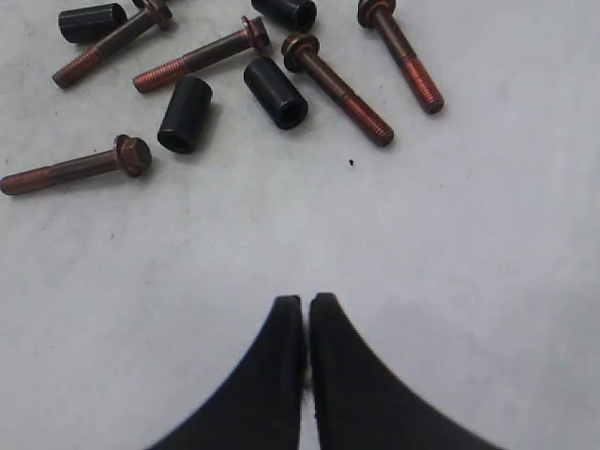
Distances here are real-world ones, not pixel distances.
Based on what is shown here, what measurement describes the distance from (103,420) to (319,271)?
9.2 cm

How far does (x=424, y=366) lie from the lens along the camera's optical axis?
0.154m

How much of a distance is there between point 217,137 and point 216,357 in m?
0.100

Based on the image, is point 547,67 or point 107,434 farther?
point 547,67

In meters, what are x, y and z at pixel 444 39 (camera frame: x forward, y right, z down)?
(0.223, 0.069, -0.080)

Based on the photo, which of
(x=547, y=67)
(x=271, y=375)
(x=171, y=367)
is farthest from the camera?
(x=547, y=67)

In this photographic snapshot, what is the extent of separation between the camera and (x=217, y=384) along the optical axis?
163 millimetres

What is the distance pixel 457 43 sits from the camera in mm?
221

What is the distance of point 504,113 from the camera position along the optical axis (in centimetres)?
19.7

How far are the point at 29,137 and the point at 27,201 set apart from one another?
0.040m

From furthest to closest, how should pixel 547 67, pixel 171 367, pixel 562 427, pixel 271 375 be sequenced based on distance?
pixel 547 67 → pixel 171 367 → pixel 562 427 → pixel 271 375

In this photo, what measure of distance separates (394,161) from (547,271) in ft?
0.231

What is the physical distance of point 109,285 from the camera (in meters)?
0.188

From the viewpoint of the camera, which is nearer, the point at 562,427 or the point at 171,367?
the point at 562,427

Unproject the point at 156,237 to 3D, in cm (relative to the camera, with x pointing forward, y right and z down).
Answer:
(19.5, -6.2, 1.4)

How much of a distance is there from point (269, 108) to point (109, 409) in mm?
133

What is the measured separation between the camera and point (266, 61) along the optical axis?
0.702ft

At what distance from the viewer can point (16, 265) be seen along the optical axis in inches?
7.84

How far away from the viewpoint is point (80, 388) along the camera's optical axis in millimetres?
169

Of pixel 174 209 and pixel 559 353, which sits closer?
pixel 559 353

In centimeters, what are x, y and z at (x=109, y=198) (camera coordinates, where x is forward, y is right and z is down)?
(20.9, -8.7, -0.3)

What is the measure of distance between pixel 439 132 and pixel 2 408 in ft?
0.661

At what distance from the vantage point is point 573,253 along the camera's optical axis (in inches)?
6.47
